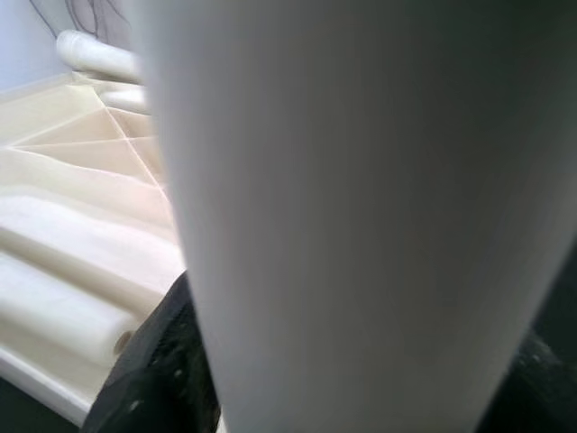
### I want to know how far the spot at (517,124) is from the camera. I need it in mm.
~44 mm

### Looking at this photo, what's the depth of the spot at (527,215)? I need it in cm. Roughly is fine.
~5 cm

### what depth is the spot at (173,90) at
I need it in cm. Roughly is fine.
~5 cm

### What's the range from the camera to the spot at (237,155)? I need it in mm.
~49 mm

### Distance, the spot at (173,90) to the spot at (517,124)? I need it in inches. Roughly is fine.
~2 in

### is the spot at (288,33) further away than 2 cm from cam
Yes

